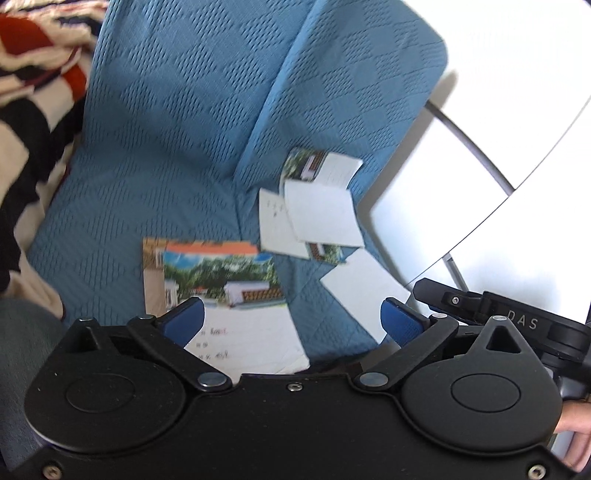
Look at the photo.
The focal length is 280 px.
Between the point at x=67, y=147 and the point at x=251, y=367, the one that comes first in depth is the point at x=251, y=367.
Along the camera's viewing axis, the point at x=264, y=343 is 36 cm out.
Of the point at x=382, y=224 and the point at x=306, y=256, nearest the camera position is the point at x=306, y=256.
The distance separating the point at x=306, y=256 and the point at x=251, y=367 is roughly 28 cm.
The point at x=223, y=52 has a depth from the camera of 41 cm.
The distance separating the point at x=264, y=343 and the point at x=67, y=147 is roughly 52 cm.
The point at x=259, y=339 sits 36 cm from the camera.
Going straight from the point at x=259, y=339 to the point at x=223, y=52 covers 47 cm.
